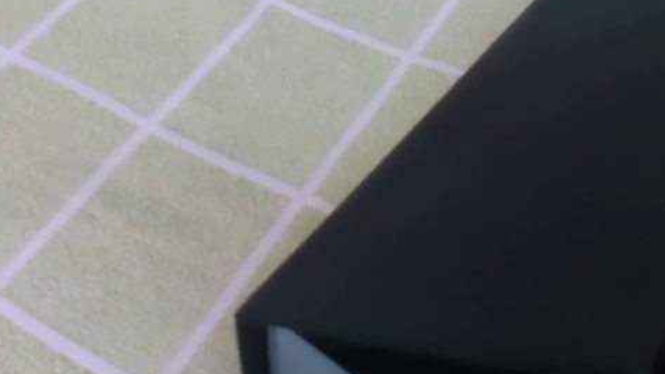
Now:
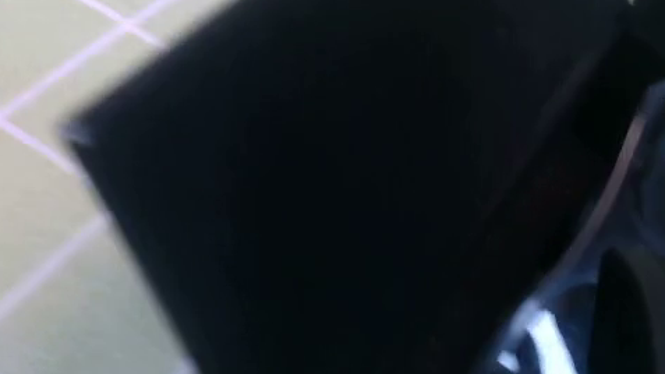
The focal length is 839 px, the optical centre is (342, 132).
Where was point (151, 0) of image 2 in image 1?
out of view
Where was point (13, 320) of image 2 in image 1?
[49, 260]
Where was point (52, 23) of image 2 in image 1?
out of view
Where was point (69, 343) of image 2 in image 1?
[111, 277]
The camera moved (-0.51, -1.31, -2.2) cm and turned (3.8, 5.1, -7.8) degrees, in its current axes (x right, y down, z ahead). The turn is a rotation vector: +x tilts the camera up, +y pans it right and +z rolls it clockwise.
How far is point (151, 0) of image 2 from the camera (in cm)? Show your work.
Match in image 1: out of view, so can't triangulate
Depth ≈ 24.9 cm
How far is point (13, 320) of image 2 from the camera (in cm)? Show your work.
Match in image 1: (49, 260)
Lens distortion: small
Without the rotation = (49, 260) rotated by (-3.8, -5.1, 7.8) degrees = (-61, 275)
Parallax in x = -61 - 13 = -74 px
Pixels from centre = -61 - 342 = -403 px
Depth = (focal length * move right - pixels from centre * move ahead) / parallax = (839 * (-0.51) - (-403) * (-2.2)) / (-74) = (-427.89 - 886.6) / (-74) = -1314.49 / (-74) = 17.8 cm
